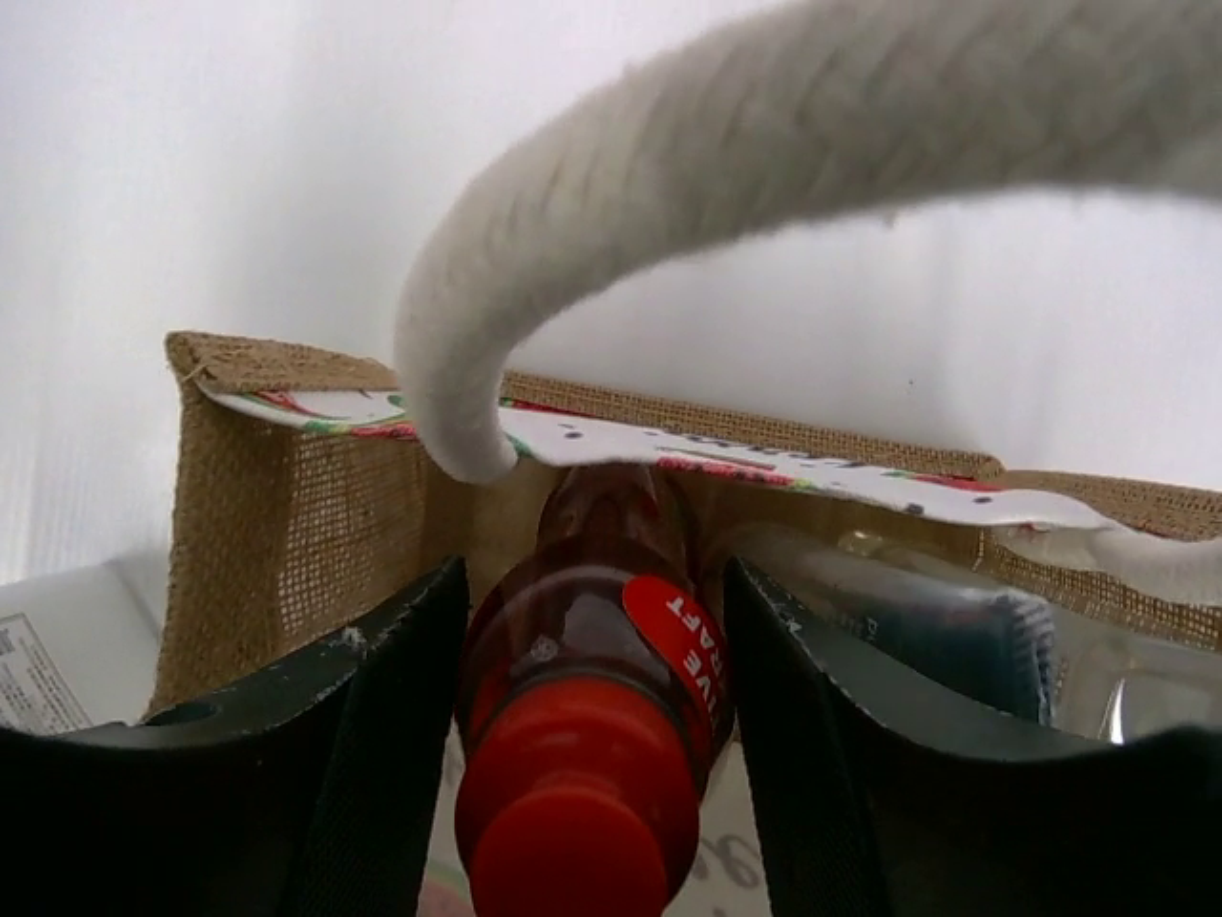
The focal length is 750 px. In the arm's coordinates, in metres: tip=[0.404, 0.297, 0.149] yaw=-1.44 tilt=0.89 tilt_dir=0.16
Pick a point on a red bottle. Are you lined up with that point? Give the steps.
Red bottle: at (596, 717)
Spot straight below the gripper: (592, 566)
Gap right in the picture ≈ 0.004 m
Gap up in the picture ≈ -0.010 m
Picture right, in the arm's axes = (cos(yaw), sin(yaw)) = (cos(-1.44), sin(-1.44)) = (0.130, -0.991)
Picture up, in the arm's axes = (-sin(yaw), cos(yaw)) = (0.991, 0.130)
Move = gap right × picture right + gap up × picture up = 0.004 × (0.130, -0.991) + (-0.010) × (0.991, 0.130) = (-0.009, -0.005) m
Target = tip + move = (0.404, 0.297) + (-0.009, -0.005) = (0.395, 0.292) m
Distance to move = √((-0.009)² + (-0.005)²) = 0.010 m
Lined up (within 0.02 m)? 0.010 < 0.02, so yes
